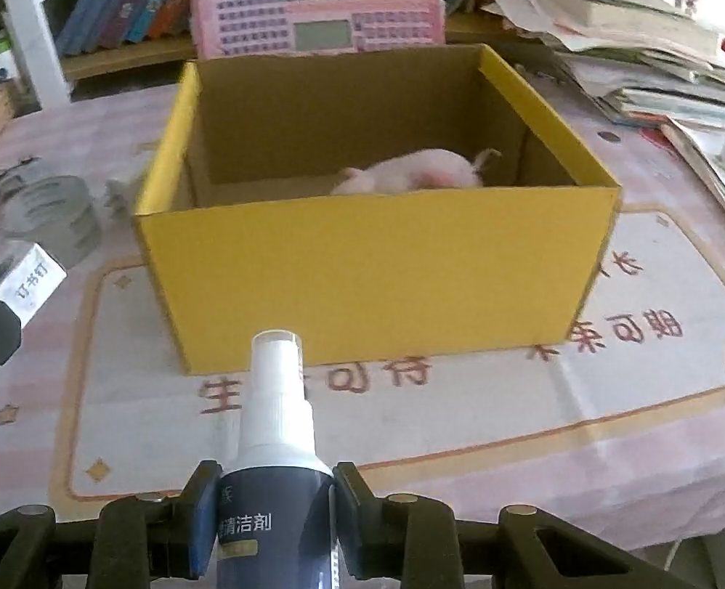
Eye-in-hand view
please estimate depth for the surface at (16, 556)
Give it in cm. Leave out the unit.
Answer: 6
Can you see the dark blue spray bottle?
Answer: yes
